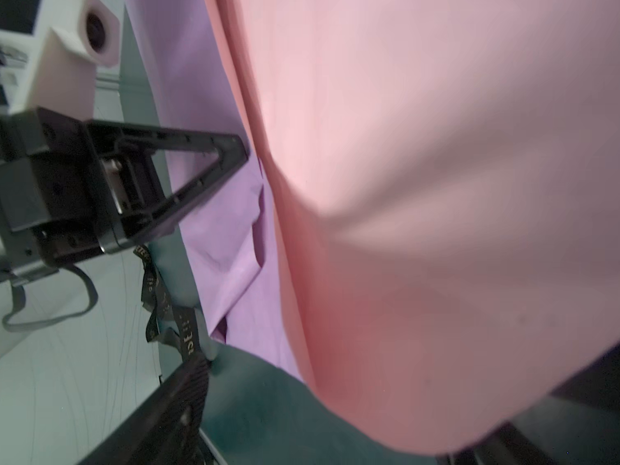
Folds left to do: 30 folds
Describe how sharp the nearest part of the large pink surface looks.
Soft and blurry
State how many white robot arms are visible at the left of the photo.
There is one white robot arm at the left.
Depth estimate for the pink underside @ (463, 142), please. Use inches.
I'd estimate 3.0 inches.
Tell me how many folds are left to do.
There are 30 folds left to do.
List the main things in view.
Cloth, robot arm with gripper, tabletop, strap
